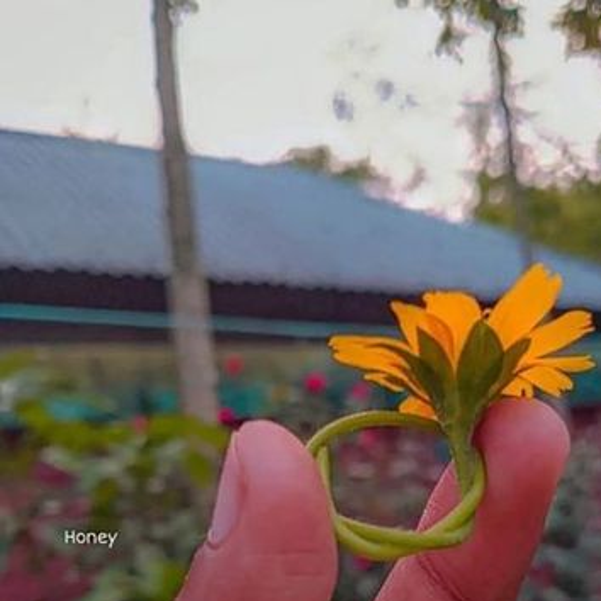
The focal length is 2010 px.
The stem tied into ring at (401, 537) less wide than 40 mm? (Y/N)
Y
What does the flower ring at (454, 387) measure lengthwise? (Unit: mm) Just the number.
52
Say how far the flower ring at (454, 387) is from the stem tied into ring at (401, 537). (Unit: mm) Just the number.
27
